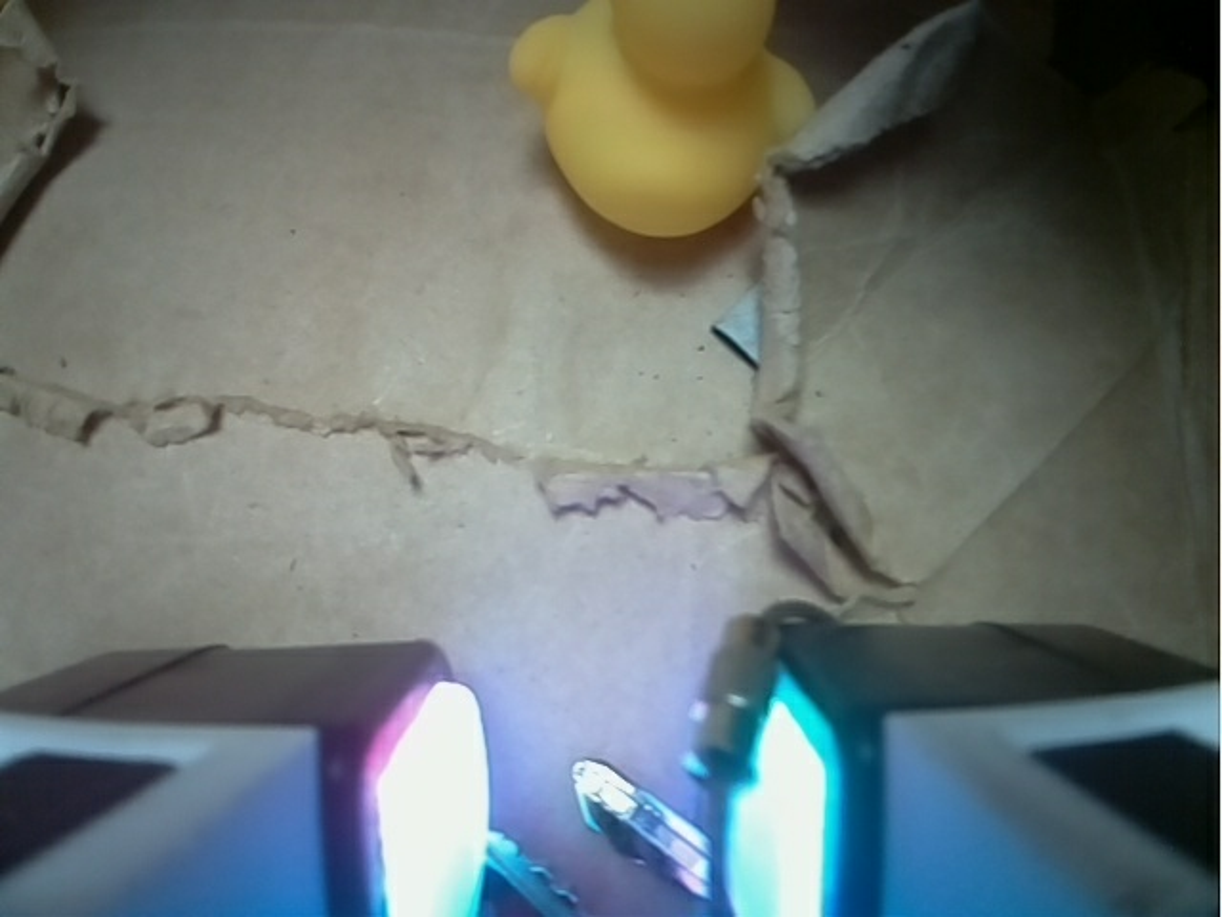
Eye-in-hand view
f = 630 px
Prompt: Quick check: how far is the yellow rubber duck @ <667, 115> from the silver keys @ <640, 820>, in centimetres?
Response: 8 cm

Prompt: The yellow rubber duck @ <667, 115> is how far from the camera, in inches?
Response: 3 in

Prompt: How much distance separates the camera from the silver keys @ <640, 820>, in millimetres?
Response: 63 mm

